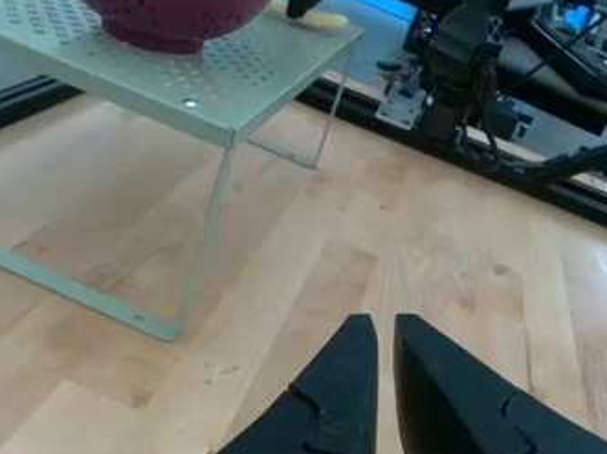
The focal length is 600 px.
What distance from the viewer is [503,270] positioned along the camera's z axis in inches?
22.58

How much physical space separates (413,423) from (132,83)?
0.878ft

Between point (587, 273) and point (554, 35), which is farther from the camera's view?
point (554, 35)

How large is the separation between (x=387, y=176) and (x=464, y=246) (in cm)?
13.1

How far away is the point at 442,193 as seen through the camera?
67.8cm

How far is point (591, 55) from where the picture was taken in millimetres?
1173

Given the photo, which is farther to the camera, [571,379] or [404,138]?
[404,138]

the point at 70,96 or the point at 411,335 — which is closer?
the point at 411,335

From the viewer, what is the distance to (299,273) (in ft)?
1.561

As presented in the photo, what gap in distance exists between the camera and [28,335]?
13.75 inches

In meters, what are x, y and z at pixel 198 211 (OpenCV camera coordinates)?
(-0.088, -0.013, 0.506)

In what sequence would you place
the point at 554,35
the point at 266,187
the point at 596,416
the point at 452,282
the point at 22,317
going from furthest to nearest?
the point at 554,35
the point at 266,187
the point at 452,282
the point at 596,416
the point at 22,317

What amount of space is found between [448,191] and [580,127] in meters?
0.544

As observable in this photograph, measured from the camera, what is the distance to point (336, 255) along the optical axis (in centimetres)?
51.2

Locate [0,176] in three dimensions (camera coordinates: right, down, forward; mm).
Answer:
(-233, -39, 465)

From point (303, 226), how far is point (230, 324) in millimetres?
156

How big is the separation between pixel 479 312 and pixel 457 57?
0.341 m

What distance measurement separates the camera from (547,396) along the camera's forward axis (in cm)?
43.7

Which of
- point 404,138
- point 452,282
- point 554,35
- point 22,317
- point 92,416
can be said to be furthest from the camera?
point 554,35

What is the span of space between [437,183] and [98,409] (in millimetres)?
487

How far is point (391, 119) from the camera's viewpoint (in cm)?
77.9

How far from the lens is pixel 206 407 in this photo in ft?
1.127

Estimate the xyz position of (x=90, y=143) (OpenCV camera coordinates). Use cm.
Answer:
(-19.2, -7.5, 54.4)
